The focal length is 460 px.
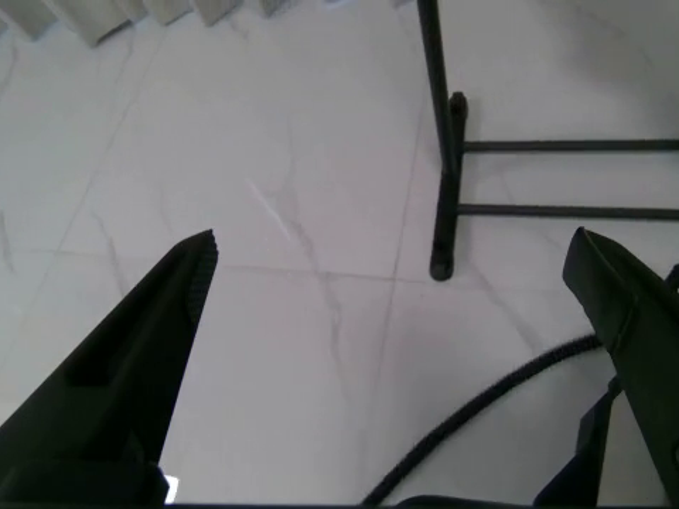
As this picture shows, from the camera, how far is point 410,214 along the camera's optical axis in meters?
0.867

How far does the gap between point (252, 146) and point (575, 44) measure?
0.721 m

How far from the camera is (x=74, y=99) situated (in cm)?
129.6

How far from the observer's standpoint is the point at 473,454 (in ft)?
2.208

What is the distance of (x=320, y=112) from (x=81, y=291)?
644mm

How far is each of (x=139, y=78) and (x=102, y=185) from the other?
346mm

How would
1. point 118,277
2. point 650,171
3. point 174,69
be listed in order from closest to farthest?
point 650,171 → point 118,277 → point 174,69

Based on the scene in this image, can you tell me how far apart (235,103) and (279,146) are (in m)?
0.198

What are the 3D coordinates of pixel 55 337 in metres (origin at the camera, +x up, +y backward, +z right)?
(-0.170, -0.954, -0.578)

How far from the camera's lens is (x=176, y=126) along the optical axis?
1141mm

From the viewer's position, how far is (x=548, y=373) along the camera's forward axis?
68.7cm

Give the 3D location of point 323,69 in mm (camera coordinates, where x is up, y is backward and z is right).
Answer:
(438, -1097, -37)

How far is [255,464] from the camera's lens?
0.745 meters

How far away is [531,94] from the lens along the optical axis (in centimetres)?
91.4

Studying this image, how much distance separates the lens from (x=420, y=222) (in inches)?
33.63

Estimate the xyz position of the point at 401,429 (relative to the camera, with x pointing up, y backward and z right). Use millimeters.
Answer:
(-273, -712, 97)

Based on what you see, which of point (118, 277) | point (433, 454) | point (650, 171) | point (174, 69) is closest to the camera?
point (433, 454)

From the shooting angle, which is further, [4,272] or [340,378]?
[4,272]

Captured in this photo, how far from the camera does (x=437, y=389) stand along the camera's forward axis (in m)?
0.722

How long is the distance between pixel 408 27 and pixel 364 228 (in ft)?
1.786

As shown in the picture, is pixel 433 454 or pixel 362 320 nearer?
pixel 433 454

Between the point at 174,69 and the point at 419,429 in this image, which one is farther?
the point at 174,69

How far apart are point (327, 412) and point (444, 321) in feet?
0.800
